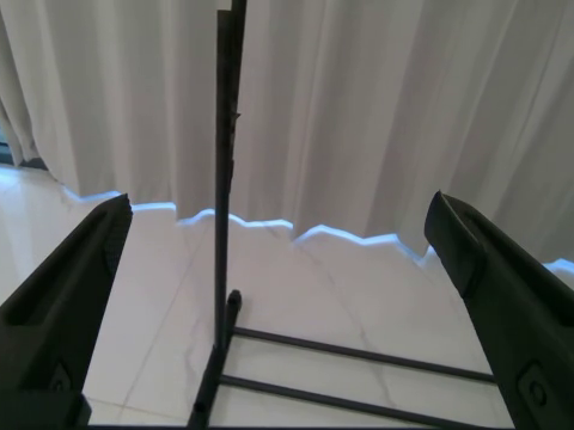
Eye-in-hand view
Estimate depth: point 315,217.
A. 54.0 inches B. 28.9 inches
A. 54.0 inches
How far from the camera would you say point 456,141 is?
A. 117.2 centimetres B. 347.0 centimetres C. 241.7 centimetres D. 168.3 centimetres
A. 117.2 centimetres
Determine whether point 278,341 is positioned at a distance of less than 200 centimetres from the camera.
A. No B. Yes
B. Yes
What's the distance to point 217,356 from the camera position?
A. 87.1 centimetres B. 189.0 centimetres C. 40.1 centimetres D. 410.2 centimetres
A. 87.1 centimetres
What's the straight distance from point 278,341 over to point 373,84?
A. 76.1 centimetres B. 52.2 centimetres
A. 76.1 centimetres
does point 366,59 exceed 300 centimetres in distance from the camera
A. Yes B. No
B. No
